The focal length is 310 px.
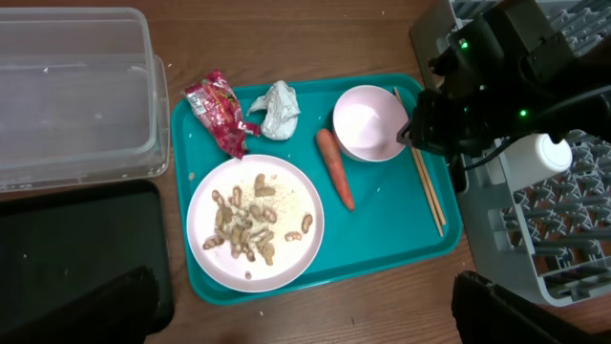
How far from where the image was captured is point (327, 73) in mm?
521

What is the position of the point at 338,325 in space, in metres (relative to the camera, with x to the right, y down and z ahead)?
(0.044, 0.216, 0.437)

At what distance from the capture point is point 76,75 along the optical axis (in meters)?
0.442

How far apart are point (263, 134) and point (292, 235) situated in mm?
158

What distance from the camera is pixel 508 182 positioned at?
1.376ft

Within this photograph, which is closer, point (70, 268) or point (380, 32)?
point (70, 268)

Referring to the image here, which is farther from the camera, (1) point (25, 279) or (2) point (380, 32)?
(2) point (380, 32)

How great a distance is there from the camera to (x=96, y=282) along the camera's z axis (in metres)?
0.393

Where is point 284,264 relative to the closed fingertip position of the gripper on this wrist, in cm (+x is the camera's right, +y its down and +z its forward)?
(-3.1, 9.4, 33.9)

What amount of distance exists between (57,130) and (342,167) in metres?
0.401

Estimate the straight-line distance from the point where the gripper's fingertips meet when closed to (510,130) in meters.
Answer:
0.300

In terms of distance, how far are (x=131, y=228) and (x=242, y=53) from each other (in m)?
0.311

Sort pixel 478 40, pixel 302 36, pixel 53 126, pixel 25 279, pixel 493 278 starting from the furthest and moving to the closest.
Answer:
pixel 302 36, pixel 493 278, pixel 53 126, pixel 25 279, pixel 478 40

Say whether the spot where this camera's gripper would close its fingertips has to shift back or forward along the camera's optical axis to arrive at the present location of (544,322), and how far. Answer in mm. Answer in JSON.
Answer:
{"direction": "back", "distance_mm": 32}

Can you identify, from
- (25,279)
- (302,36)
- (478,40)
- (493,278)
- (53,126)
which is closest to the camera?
(478,40)

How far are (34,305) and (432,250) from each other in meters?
0.538

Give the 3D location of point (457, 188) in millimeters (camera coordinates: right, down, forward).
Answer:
(248, 26, 509)

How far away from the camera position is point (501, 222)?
44.0cm

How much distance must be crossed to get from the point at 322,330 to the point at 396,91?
39.6cm

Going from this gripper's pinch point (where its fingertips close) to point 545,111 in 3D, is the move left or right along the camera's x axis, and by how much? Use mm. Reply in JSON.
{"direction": "right", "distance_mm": 203}

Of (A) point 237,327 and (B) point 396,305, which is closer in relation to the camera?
(A) point 237,327

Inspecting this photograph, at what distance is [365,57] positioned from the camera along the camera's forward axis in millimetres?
541

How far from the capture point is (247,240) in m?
0.425

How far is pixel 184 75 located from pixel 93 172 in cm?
19.1

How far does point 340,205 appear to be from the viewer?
0.471 m

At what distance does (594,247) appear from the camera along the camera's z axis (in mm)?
497

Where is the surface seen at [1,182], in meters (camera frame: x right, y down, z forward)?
(-0.380, 0.013, 0.382)
